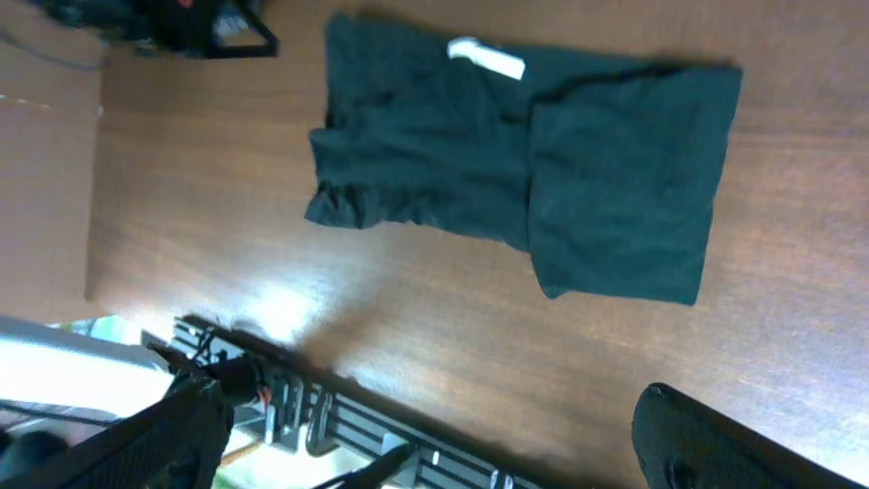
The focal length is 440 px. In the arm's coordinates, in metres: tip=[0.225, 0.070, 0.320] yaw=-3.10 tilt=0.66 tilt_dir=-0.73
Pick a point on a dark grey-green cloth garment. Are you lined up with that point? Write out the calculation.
Dark grey-green cloth garment: at (560, 162)
Going straight down, the gripper lands at: (612, 292)
Error right in the image ≈ -0.043 m
Error up in the image ≈ 0.109 m
Image right, in the arm's axes = (cos(yaw), sin(yaw)) = (cos(-3.10), sin(-3.10)) = (-0.999, -0.042)
Image up, in the arm's axes = (-sin(yaw), cos(yaw)) = (0.042, -0.999)
Move = error right × image right + error up × image up = -0.043 × (-0.999, -0.042) + 0.109 × (0.042, -0.999) = (0.048, -0.107) m
Goal = tip + move = (0.225, 0.070) + (0.048, -0.107) = (0.273, -0.037) m
Distance to move = √(0.048² + (-0.107)²) = 0.117 m
Lined up (within 0.02 m)? 0.117 ≥ 0.02, so no
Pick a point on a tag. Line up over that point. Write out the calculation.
Tag: at (498, 61)
Going straight down, the gripper lands at: (612, 292)
Error right in the image ≈ -0.103 m
Error up in the image ≈ 0.213 m
Image right, in the arm's axes = (cos(yaw), sin(yaw)) = (cos(-3.10), sin(-3.10)) = (-0.999, -0.042)
Image up, in the arm's axes = (-sin(yaw), cos(yaw)) = (0.042, -0.999)
Move = error right × image right + error up × image up = -0.103 × (-0.999, -0.042) + 0.213 × (0.042, -0.999) = (0.112, -0.208) m
Goal = tip + move = (0.225, 0.070) + (0.112, -0.208) = (0.337, -0.138) m
Distance to move = √(0.112² + (-0.208)²) = 0.236 m
Already lined up (within 0.02 m)? 0.236 ≥ 0.02, so no
